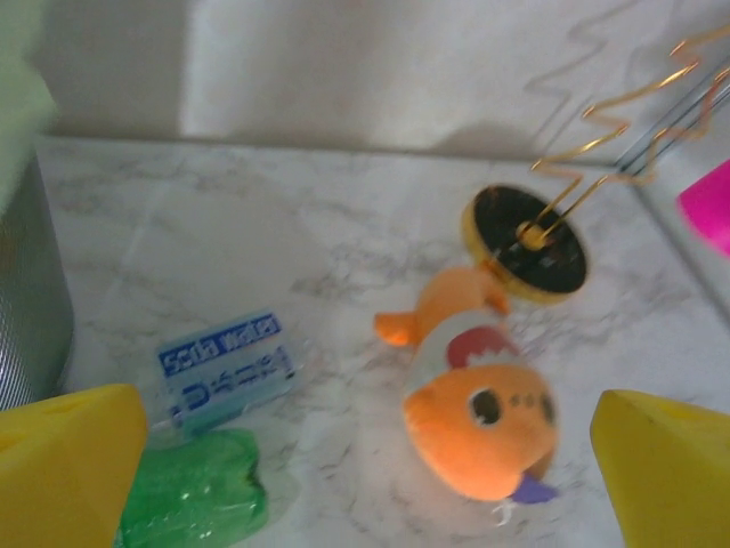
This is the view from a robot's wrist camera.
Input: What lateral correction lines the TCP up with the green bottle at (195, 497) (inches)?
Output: left: 3.5 in
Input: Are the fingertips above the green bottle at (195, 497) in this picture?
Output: yes
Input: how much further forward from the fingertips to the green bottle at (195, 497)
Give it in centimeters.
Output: 7.2 cm
